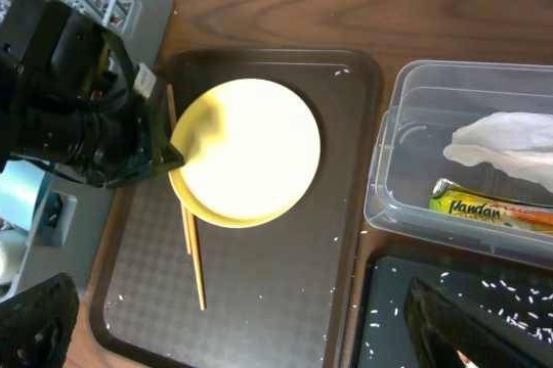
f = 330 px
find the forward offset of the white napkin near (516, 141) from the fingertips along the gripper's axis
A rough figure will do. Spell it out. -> twenty-two centimetres
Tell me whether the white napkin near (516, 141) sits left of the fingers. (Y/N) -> N
